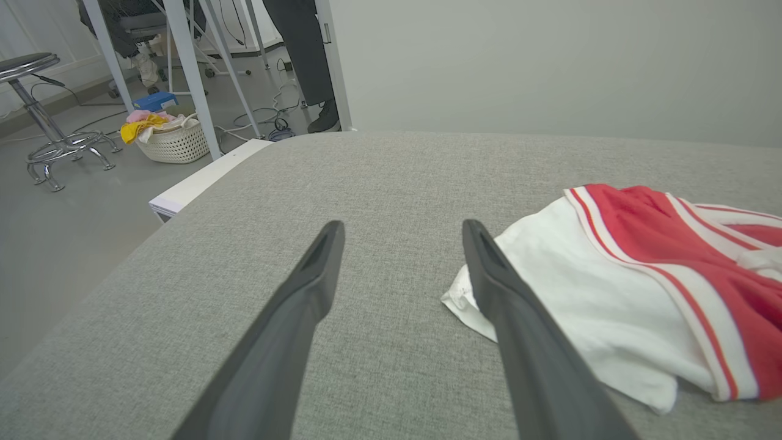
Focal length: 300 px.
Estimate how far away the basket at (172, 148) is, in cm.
109.1
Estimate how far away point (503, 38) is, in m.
0.495
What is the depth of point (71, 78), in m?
2.052
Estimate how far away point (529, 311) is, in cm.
6.9
